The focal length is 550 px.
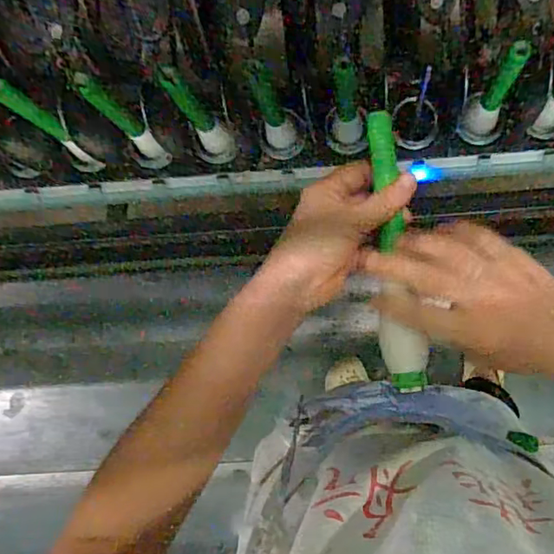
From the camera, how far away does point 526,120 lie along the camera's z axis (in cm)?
57.3

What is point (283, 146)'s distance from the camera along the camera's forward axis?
0.61m

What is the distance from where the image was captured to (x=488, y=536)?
25.7 centimetres

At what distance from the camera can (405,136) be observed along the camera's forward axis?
0.61 meters

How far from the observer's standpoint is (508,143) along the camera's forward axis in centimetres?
59.2

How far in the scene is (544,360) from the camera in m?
0.35

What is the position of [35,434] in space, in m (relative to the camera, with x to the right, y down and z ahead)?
(-0.588, 0.408, 1.434)

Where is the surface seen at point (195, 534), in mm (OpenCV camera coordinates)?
(-77, 258, 532)

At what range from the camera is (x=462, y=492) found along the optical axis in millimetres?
300

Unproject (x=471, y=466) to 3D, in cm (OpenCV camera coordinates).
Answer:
(13.0, 12.6, 33.9)

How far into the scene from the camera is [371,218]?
382 millimetres

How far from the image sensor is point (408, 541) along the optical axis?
0.841ft
